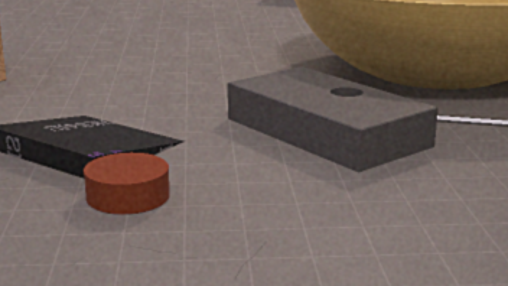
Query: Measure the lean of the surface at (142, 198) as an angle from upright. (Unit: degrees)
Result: 0
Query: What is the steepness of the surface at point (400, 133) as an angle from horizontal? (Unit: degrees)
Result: 90
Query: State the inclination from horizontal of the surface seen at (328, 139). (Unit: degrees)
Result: 90
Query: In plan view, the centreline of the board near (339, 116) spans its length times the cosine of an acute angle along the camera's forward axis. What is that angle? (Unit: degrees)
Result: 39
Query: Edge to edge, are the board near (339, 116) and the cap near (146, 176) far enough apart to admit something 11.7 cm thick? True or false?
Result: False.
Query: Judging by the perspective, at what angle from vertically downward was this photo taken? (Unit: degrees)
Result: 70
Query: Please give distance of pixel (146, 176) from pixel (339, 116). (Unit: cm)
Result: 9.2
